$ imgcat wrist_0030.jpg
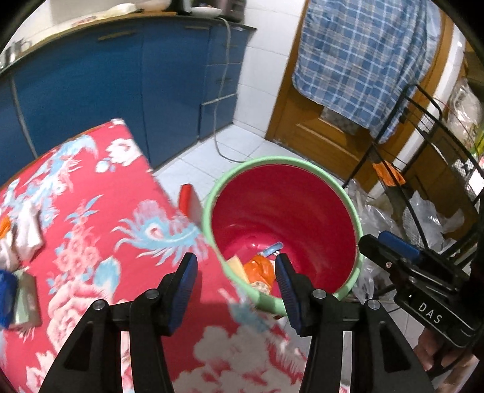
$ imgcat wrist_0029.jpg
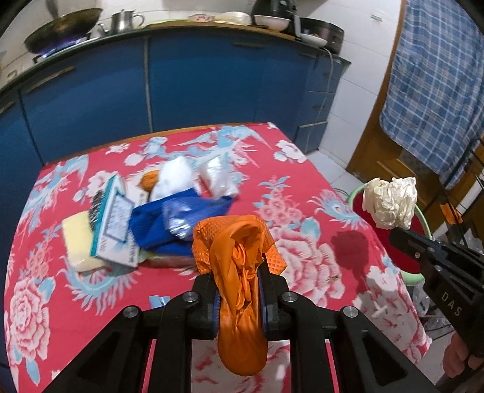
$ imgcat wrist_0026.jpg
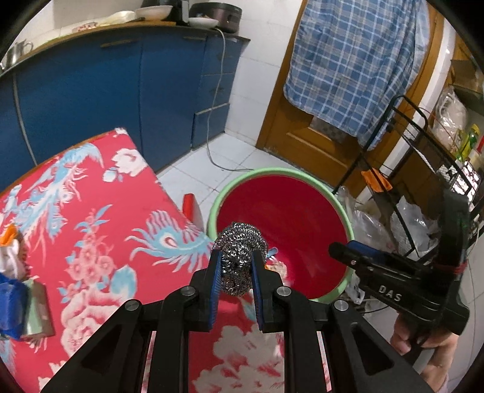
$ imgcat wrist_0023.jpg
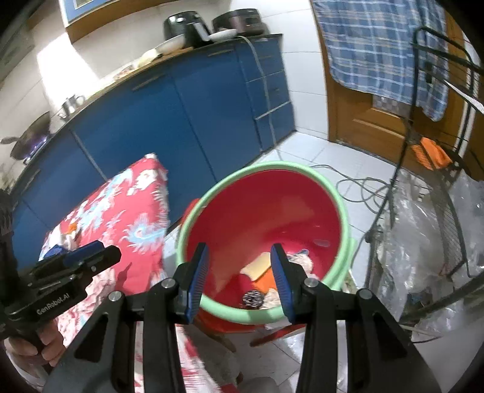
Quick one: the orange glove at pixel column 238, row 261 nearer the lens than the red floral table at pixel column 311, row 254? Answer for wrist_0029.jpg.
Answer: yes
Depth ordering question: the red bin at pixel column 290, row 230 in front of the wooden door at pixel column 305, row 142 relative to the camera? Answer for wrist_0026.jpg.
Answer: yes
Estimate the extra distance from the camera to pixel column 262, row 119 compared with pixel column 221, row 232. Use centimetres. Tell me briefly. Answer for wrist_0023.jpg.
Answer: Pixel column 262, row 119 is farther by 71 centimetres.
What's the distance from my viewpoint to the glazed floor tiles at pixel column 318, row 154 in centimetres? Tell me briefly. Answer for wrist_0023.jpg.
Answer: Looks like 111 centimetres.
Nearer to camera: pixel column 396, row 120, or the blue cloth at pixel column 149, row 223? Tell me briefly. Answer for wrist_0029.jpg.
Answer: The blue cloth at pixel column 149, row 223 is closer.
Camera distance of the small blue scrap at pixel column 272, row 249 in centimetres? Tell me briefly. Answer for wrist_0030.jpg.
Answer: Looks like 46 centimetres.
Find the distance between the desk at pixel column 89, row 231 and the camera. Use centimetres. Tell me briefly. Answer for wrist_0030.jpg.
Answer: The camera is 15 centimetres from the desk at pixel column 89, row 231.
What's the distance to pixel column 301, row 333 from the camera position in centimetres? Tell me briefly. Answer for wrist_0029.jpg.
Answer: Its depth is about 5 centimetres.
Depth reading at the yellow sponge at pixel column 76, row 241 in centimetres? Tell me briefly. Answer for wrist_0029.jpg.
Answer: 16 centimetres or so.
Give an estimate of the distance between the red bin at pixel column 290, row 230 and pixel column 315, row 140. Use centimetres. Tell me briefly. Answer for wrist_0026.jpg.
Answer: approx 94 centimetres
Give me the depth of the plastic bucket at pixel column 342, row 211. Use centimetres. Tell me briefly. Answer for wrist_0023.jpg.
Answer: Looks like 21 centimetres.
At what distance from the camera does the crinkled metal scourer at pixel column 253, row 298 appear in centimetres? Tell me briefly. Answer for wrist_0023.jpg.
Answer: Approximately 36 centimetres.
